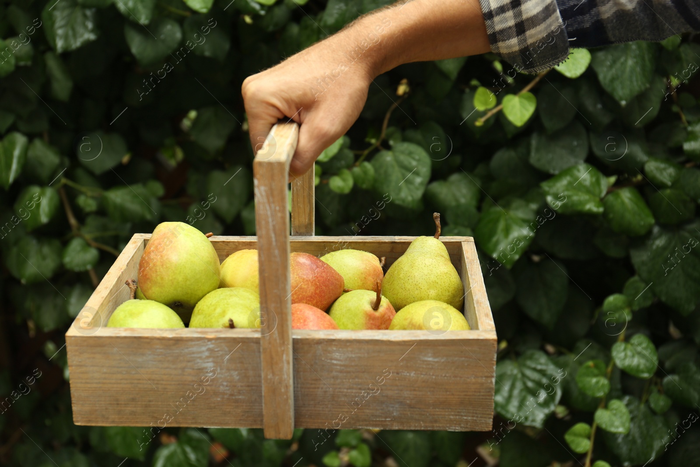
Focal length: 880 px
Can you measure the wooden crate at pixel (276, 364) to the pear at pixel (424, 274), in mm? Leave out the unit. 173
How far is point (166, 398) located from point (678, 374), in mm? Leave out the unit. 700
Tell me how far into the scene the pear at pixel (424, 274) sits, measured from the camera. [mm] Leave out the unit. 740
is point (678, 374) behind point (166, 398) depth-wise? yes
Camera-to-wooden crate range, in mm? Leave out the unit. 624
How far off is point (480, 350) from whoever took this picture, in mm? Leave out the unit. 641
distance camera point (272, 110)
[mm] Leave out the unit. 674
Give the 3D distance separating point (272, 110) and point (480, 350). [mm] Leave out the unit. 239
